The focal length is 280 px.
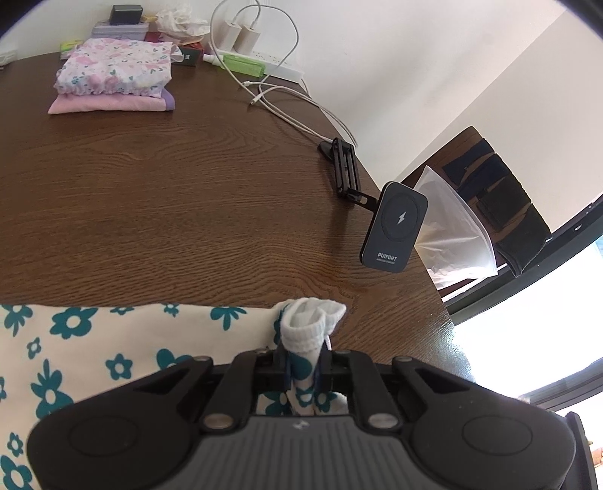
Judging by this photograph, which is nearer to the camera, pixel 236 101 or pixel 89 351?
pixel 89 351

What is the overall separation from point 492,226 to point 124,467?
818 mm

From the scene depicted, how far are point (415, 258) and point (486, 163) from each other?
0.53 meters

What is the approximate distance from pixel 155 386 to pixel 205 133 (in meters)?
0.30

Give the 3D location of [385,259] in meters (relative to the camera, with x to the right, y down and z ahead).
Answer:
(0.086, -0.014, 0.279)

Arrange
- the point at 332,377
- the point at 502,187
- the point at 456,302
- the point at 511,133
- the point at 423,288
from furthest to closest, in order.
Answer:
the point at 456,302, the point at 511,133, the point at 502,187, the point at 423,288, the point at 332,377

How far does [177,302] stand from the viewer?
187 mm

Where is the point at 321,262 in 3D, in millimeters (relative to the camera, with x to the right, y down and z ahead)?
(20, -11, 280)

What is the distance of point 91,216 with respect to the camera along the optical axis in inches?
6.97

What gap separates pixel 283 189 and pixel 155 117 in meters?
0.18

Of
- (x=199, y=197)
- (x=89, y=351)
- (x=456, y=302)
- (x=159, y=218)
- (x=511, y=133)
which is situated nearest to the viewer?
(x=89, y=351)

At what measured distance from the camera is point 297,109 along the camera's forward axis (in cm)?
44.4

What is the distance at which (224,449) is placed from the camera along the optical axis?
0.05m

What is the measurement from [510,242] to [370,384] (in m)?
0.74

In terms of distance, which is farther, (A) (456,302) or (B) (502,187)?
(A) (456,302)

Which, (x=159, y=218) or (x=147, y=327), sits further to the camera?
(x=159, y=218)

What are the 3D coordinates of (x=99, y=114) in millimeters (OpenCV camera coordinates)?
(-237, -186, 224)

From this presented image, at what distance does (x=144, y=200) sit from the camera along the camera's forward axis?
0.21 metres

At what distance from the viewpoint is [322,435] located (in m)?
0.06

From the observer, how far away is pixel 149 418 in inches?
2.16

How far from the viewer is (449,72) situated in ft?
2.16

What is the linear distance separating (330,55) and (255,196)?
53.3 centimetres

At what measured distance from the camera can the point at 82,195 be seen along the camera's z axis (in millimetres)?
179
